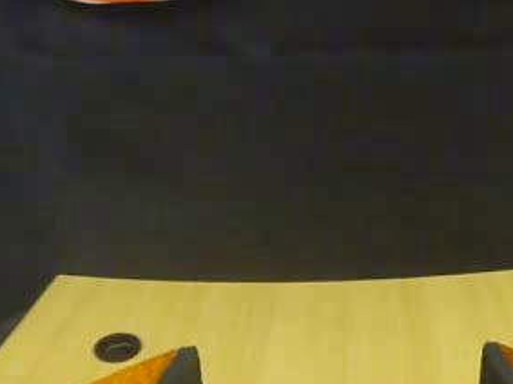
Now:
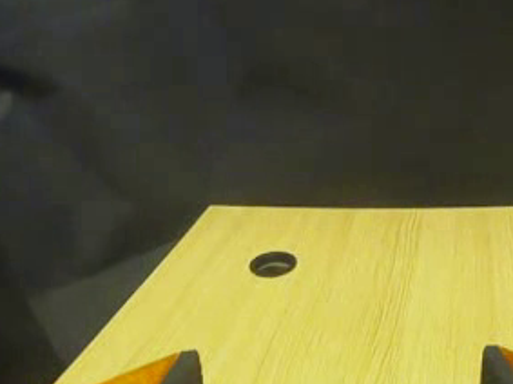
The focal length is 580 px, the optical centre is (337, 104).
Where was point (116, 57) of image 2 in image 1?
out of view
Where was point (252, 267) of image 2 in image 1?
[97, 349]
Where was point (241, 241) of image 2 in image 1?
[87, 319]
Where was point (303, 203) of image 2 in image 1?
[151, 276]
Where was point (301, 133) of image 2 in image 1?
[134, 210]
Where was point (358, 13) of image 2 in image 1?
[184, 85]
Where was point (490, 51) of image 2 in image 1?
[333, 127]
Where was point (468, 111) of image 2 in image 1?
[311, 190]
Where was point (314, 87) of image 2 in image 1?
[142, 164]
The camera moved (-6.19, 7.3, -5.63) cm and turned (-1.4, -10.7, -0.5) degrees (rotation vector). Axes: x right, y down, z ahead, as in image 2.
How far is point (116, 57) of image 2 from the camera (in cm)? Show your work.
In image 1: out of view, so can't triangulate
Estimated depth: about 61.6 cm
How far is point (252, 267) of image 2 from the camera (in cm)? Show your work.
In image 1: (97, 349)
Lens distortion: too large to triangulate
Estimated depth: about 61.4 cm
